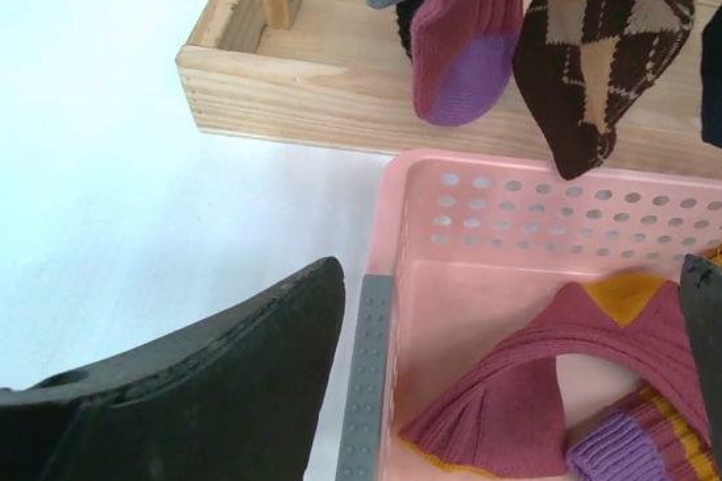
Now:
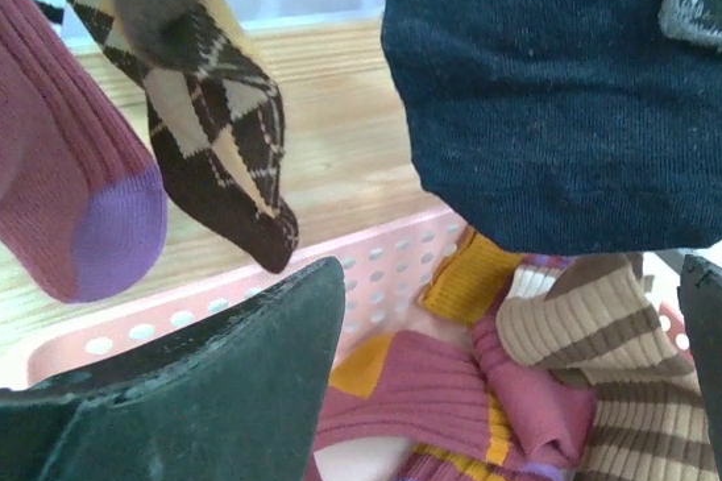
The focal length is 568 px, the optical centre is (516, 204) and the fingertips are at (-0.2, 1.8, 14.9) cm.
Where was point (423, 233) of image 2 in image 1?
out of view
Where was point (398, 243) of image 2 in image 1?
[711, 201]
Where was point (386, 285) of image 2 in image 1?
[678, 233]
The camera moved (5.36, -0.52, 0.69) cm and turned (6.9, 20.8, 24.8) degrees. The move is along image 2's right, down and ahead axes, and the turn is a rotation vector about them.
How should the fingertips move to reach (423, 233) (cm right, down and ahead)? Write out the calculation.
Same point in image 1: out of view, so can't triangulate
Depth ~ 30.0 cm
Right of the camera = (x - centre x) * depth / focal length = (423 - 516) * 30.0 / 568 = -4.9 cm
Down from the camera = (y - centre y) * depth / focal length = (233 - 204) * 30.0 / 568 = 1.5 cm
From the fingertips = (right, down, depth) - fingertips = (-4.9, 1.5, 30.0) - (-0.2, 1.8, 14.9) = (-4.7, -0.3, 15.1) cm
If I closed now, would that point be between the fingertips? no
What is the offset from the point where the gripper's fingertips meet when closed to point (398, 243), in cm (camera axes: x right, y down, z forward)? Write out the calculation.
Same point in image 1: (711, 201)
Lens distortion: small
Without the rotation = (711, 201) rotated by (-6.9, -20.8, -24.8) degrees = (500, 232)
Shift in x = 500 - 398 = 102 px
Pixels from centre = 500 - 516 = -16 px
Depth = (focal length * move right - pixels from centre * move ahead) / shift = (568 * 5.36 - (-16) * 0.69) / 102 = (3044.48 - (-11.04)) / 102 = 3055.52 / 102 = 30.0 cm
Right of the camera = (x - centre x) * depth / focal length = (398 - 516) * 30.0 / 568 = -6.2 cm
Down from the camera = (y - centre y) * depth / focal length = (243 - 204) * 30.0 / 568 = 2.1 cm
From the fingertips = (right, down, depth) - fingertips = (-6.2, 2.1, 30.0) - (-0.2, 1.8, 14.9) = (-6.0, 0.3, 15.1) cm
If I closed now, would that point be between the fingertips? no
